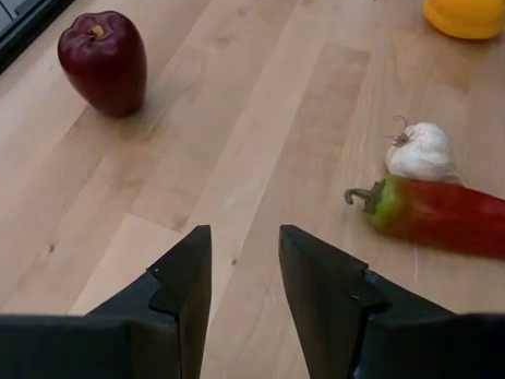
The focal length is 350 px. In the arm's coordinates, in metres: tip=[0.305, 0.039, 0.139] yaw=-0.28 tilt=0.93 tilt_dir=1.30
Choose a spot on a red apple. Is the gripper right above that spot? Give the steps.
Red apple: at (101, 45)
Spot straight below the gripper: (231, 336)
Offset right in the picture ≈ -0.094 m
Offset up in the picture ≈ 0.190 m
Picture right, in the arm's axes = (cos(yaw), sin(yaw)) = (cos(-0.28), sin(-0.28)) = (0.961, -0.276)
Picture up, in the arm's axes = (-sin(yaw), cos(yaw)) = (0.276, 0.961)
Move = offset right × picture right + offset up × picture up = -0.094 × (0.961, -0.276) + 0.190 × (0.276, 0.961) = (-0.038, 0.209) m
Goal = tip + move = (0.305, 0.039) + (-0.038, 0.209) = (0.267, 0.248) m
Distance to move = √((-0.038)² + 0.209²) = 0.212 m
Lined up (within 0.02 m)? 0.212 ≥ 0.02, so no
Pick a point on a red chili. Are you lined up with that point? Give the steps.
Red chili: at (439, 214)
Spot straight below the gripper: (231, 336)
Offset right in the picture ≈ 0.139 m
Offset up in the picture ≈ 0.068 m
Picture right, in the arm's axes = (cos(yaw), sin(yaw)) = (cos(-0.28), sin(-0.28)) = (0.961, -0.276)
Picture up, in the arm's axes = (-sin(yaw), cos(yaw)) = (0.276, 0.961)
Move = offset right × picture right + offset up × picture up = 0.139 × (0.961, -0.276) + 0.068 × (0.276, 0.961) = (0.152, 0.027) m
Goal = tip + move = (0.305, 0.039) + (0.152, 0.027) = (0.457, 0.066) m
Distance to move = √(0.152² + 0.027²) = 0.154 m
Lined up (within 0.02 m)? 0.154 ≥ 0.02, so no
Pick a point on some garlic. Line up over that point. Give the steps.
Garlic: at (419, 154)
Spot straight below the gripper: (231, 336)
Offset right in the picture ≈ 0.135 m
Offset up in the picture ≈ 0.112 m
Picture right, in the arm's axes = (cos(yaw), sin(yaw)) = (cos(-0.28), sin(-0.28)) = (0.961, -0.276)
Picture up, in the arm's axes = (-sin(yaw), cos(yaw)) = (0.276, 0.961)
Move = offset right × picture right + offset up × picture up = 0.135 × (0.961, -0.276) + 0.112 × (0.276, 0.961) = (0.161, 0.070) m
Goal = tip + move = (0.305, 0.039) + (0.161, 0.070) = (0.466, 0.109) m
Distance to move = √(0.161² + 0.070²) = 0.176 m
Lined up before moving (within 0.02 m)? 0.176 ≥ 0.02, so no
